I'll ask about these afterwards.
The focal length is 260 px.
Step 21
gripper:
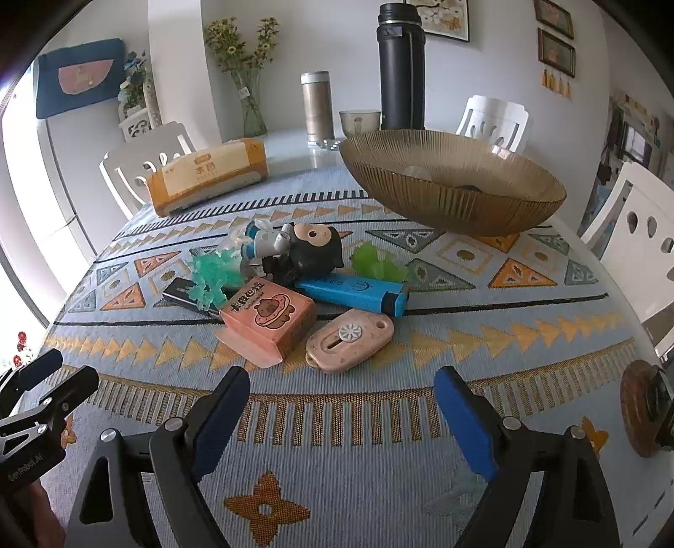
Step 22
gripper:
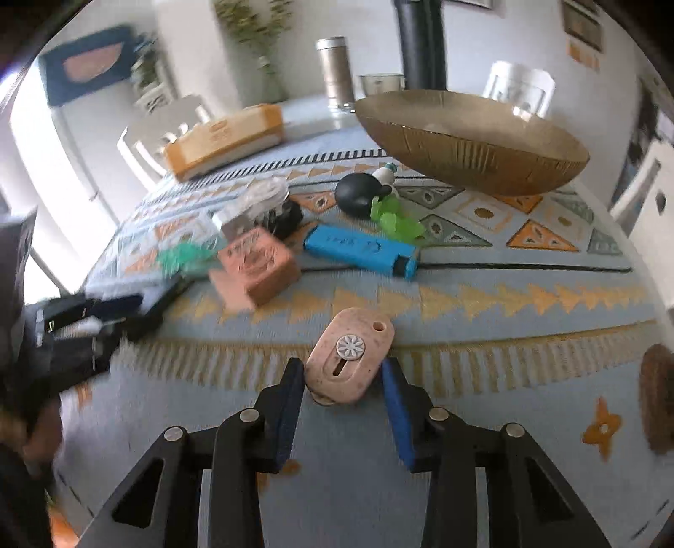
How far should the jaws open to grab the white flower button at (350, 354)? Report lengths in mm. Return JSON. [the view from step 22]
{"estimate_mm": 14}
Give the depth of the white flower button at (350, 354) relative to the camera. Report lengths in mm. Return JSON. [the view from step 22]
{"estimate_mm": 119}
